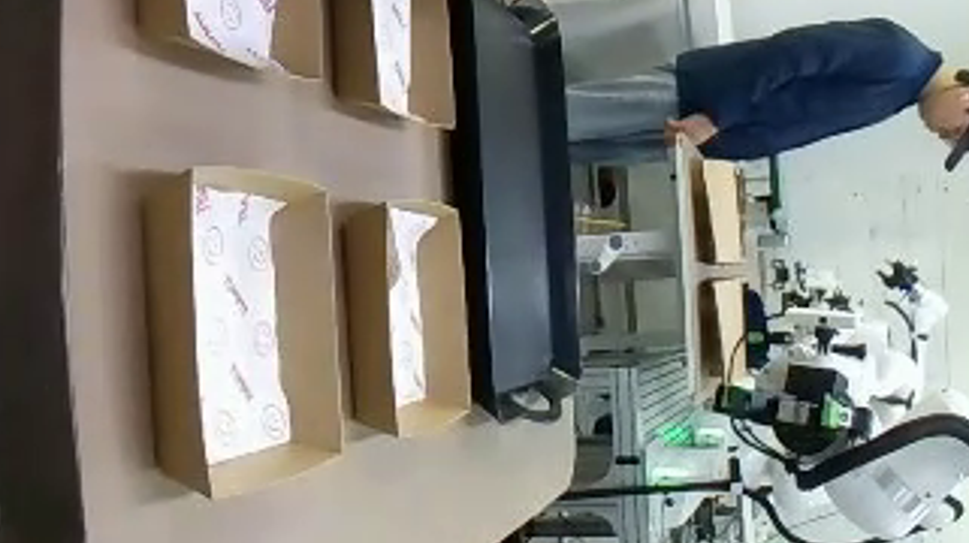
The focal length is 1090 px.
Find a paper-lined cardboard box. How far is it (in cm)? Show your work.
Position in the image: (303, 224)
Edges: (236, 171), (251, 491)
Span in the image = sqrt((251 - 236)^2 + (491 - 171)^2) = 320 px
Real span: about 15.7 cm
Depth = focal length * real span / span in the image = 1090 * 15.7 / 320 = 53.5 cm
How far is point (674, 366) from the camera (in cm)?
289.0
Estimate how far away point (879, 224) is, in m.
4.675
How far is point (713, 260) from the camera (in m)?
2.601
